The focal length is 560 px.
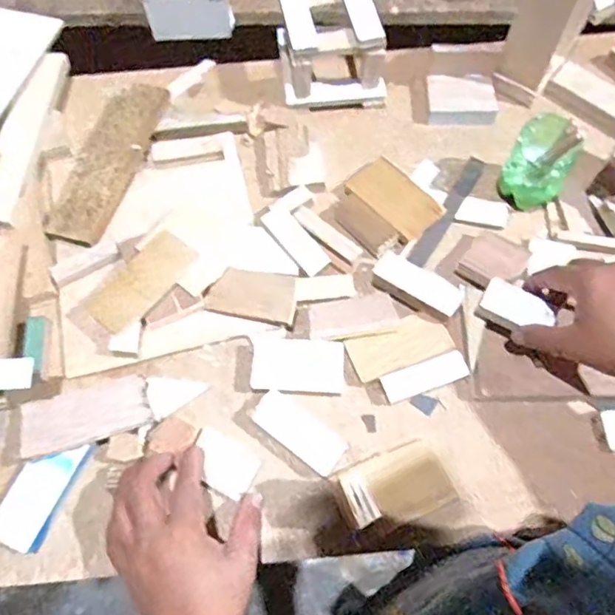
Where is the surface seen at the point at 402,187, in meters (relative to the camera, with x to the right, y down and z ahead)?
(0.096, -0.121, 0.560)

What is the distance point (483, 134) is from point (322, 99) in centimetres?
17.9

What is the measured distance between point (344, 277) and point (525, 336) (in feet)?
0.547

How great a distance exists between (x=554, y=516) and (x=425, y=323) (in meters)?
0.186

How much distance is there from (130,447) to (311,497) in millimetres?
155

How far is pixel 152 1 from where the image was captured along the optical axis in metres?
0.601

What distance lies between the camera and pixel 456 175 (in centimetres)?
57.2

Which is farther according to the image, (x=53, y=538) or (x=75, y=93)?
(x=75, y=93)

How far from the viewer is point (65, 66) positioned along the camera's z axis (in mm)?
625

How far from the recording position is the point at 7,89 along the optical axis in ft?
1.920

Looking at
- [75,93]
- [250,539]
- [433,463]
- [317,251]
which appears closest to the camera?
[250,539]

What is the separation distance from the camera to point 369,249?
53.9 centimetres

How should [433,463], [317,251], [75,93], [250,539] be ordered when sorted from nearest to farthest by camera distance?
[250,539] → [433,463] → [317,251] → [75,93]

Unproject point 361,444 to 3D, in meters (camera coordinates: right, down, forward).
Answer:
(0.045, 0.116, 0.471)

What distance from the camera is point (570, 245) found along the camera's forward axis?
52.3 cm

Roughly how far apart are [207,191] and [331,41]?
0.636 feet

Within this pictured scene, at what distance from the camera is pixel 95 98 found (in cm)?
63.8

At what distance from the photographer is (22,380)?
0.441m

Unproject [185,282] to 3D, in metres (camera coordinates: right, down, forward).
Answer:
(-0.111, -0.023, 0.507)

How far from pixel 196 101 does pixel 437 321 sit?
36.7cm

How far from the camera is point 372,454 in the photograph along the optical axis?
18.42 inches

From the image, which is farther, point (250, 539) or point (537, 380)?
point (537, 380)

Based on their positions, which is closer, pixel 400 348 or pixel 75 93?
pixel 400 348
